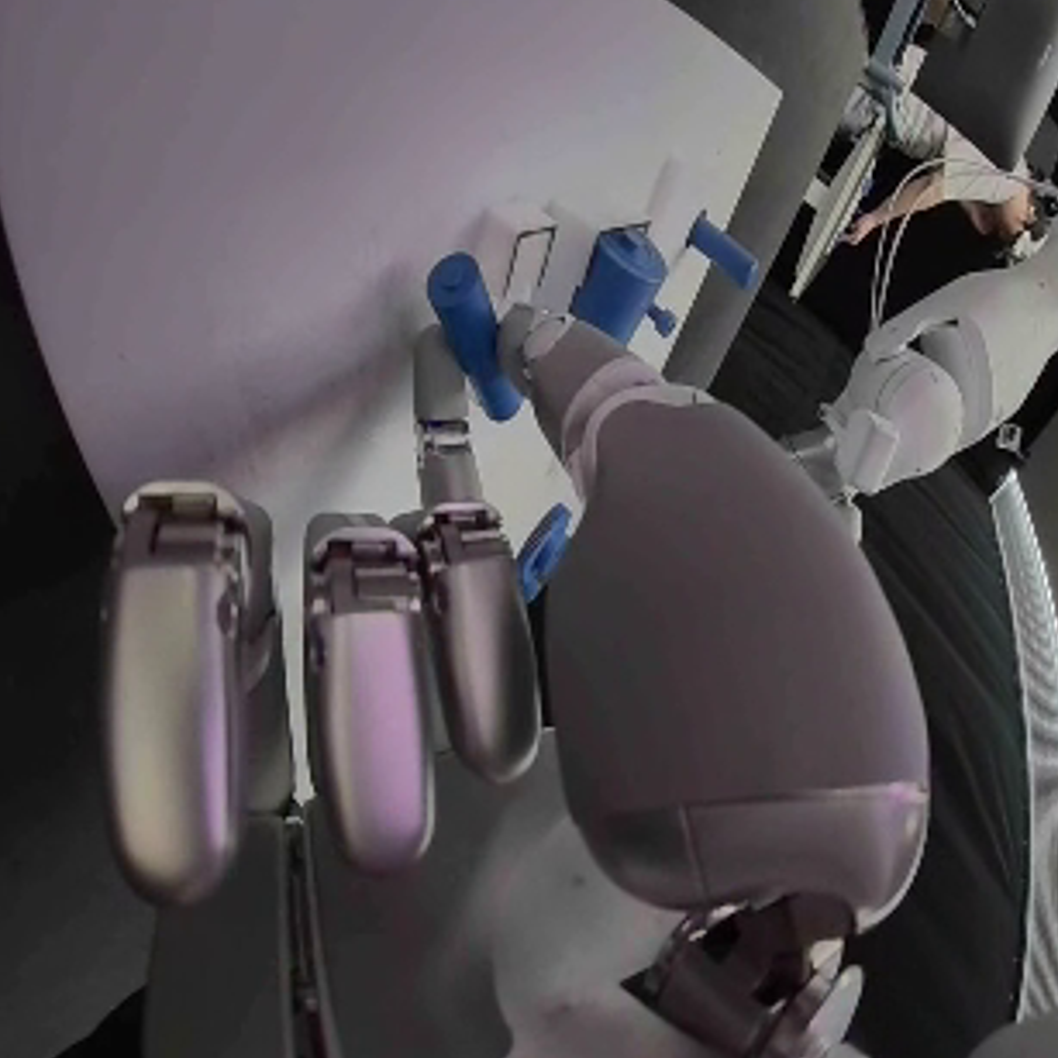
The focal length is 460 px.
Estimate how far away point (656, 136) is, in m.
0.177
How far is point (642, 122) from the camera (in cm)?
16.4
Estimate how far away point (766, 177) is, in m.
0.361
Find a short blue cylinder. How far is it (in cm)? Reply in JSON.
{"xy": [622, 277], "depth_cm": 15.1}
